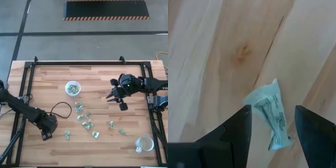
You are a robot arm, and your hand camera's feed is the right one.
(1) Calculate the end-effector-frame translation, excluding approach, that aligns the gripper with the single sachet @ (271, 120). (Unit: inches) Reply in plain English.
Solution: To face the single sachet @ (271, 120) head-on, the hand should translate 0.0 inches left and 0.7 inches down.
(2) How far away along the pointing direction is the single sachet @ (271, 120) from the gripper fingertips? (Unit: inches) Reply in plain English.
Solution: The remaining forward travel before the fingers are even with the single sachet @ (271, 120) is 0.6 inches.
